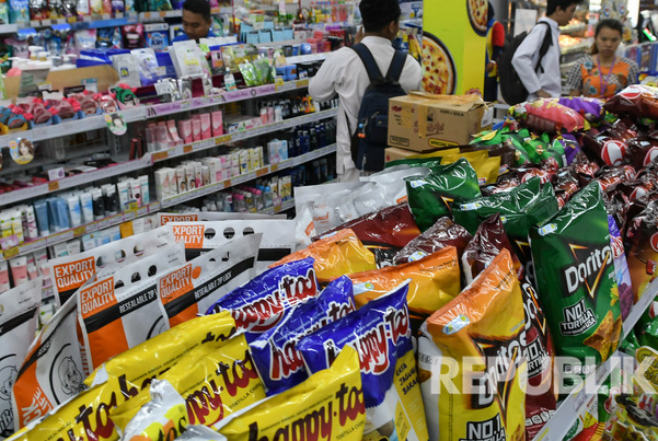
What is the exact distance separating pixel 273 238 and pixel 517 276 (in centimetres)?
56

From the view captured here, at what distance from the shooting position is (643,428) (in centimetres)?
196

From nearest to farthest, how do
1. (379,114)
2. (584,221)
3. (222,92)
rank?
1. (584,221)
2. (379,114)
3. (222,92)

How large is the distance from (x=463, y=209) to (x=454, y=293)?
0.90 ft

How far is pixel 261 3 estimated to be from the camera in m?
7.99

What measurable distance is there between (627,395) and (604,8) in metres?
10.4

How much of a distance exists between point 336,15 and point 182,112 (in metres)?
4.10

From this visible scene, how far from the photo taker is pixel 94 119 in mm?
3739

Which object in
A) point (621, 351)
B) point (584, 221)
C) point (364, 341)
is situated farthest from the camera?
point (621, 351)

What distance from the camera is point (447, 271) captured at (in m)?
1.21

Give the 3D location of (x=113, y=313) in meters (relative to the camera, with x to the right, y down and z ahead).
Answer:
(-0.33, 0.14, 1.06)

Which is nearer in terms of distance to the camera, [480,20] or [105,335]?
[105,335]

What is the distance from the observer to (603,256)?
1.37 meters

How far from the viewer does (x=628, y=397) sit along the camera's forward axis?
6.49ft

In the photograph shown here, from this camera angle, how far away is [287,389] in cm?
93

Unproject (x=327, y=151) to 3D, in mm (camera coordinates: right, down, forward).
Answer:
(-7, -562, 5613)

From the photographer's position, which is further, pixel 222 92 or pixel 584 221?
pixel 222 92

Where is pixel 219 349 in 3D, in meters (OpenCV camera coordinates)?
(-0.15, 0.18, 0.97)

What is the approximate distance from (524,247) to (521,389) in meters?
0.35

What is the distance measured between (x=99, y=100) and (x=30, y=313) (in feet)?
9.83

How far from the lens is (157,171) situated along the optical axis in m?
4.30

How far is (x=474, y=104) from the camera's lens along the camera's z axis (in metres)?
2.63

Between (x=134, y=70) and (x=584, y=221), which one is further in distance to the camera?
(x=134, y=70)
